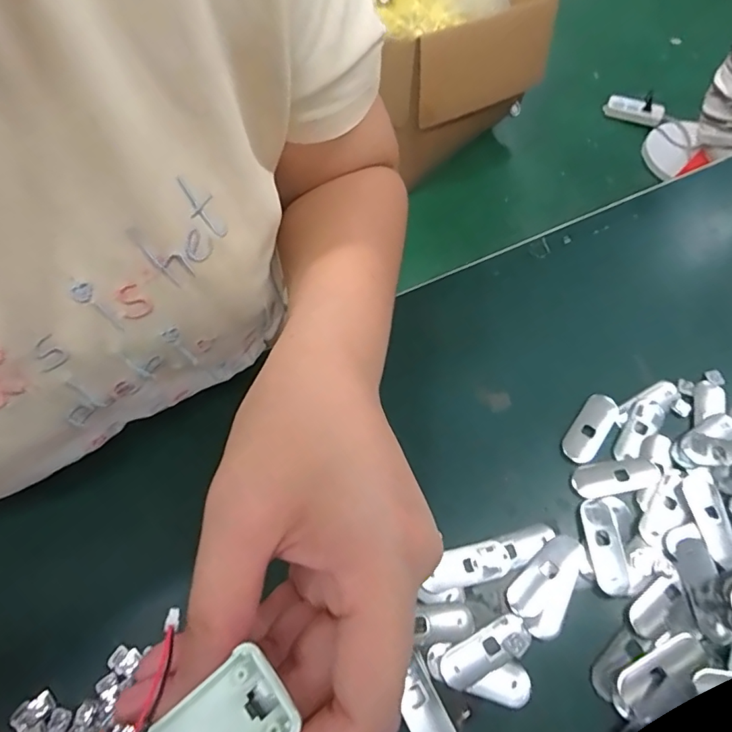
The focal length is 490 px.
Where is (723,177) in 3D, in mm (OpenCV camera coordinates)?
(301, -159, 416)

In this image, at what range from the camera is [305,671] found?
0.131 metres

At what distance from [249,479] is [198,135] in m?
0.137

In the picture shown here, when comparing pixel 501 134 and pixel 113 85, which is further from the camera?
pixel 501 134

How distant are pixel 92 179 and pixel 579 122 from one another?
163.7 cm

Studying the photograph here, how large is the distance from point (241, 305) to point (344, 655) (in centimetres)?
16.8

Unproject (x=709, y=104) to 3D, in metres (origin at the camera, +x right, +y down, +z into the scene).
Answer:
(0.539, -0.411, 0.776)

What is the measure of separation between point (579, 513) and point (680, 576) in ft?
0.184

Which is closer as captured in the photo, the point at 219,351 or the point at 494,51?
the point at 219,351

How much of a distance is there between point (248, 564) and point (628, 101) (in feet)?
5.578

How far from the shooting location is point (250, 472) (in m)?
0.135

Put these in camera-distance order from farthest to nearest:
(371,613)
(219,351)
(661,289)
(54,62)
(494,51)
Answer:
1. (494,51)
2. (661,289)
3. (219,351)
4. (54,62)
5. (371,613)

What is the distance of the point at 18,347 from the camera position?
7.69 inches

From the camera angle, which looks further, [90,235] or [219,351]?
[219,351]

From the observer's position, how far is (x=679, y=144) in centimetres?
136.2

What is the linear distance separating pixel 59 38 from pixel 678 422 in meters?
0.356

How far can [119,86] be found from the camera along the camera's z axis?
0.165 m

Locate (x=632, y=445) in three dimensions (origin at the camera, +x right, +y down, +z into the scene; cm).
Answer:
(16.3, 4.9, 30.3)

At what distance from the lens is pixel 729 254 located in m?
0.374

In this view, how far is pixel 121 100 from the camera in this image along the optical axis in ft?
0.550

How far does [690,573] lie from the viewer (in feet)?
0.853

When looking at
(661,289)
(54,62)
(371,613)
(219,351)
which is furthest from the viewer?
(661,289)

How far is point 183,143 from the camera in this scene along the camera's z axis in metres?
0.188
